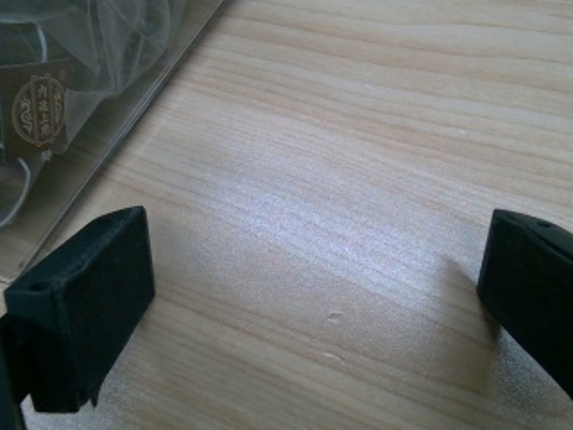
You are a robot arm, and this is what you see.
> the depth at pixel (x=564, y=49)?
It's roughly 136 millimetres from the lens.
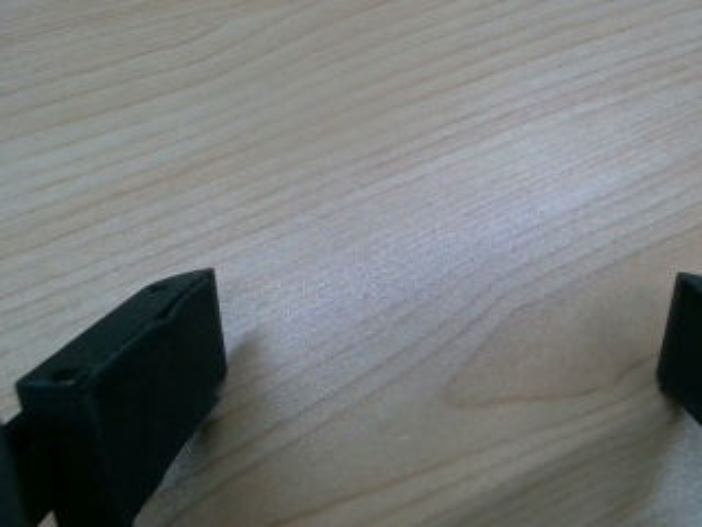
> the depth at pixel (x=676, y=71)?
It's roughly 128 millimetres from the lens.
